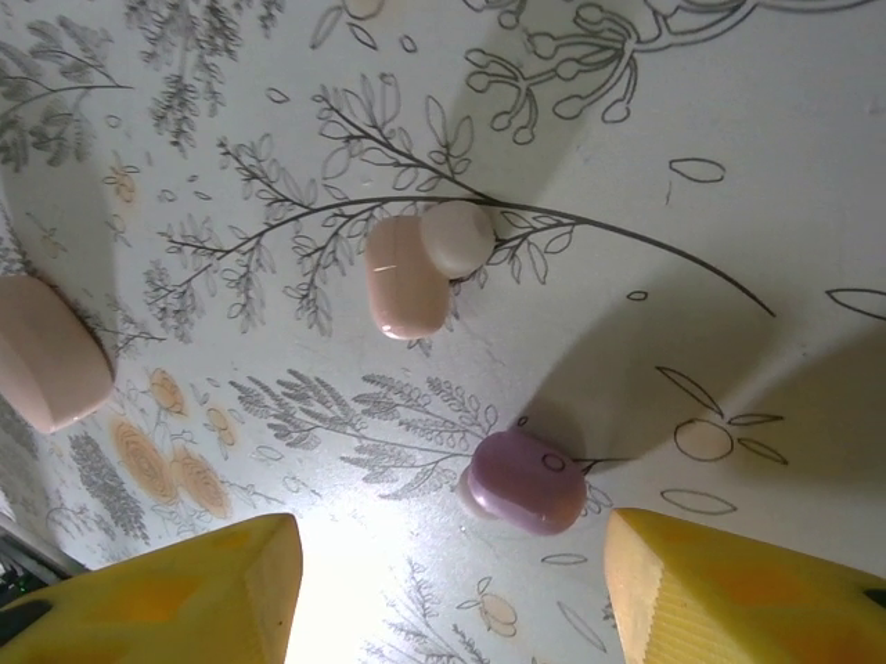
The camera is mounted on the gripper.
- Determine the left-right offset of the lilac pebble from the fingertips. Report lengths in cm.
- Right: 1.2 centimeters
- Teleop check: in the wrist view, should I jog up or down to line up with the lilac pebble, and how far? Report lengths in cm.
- Up: 0.8 centimeters
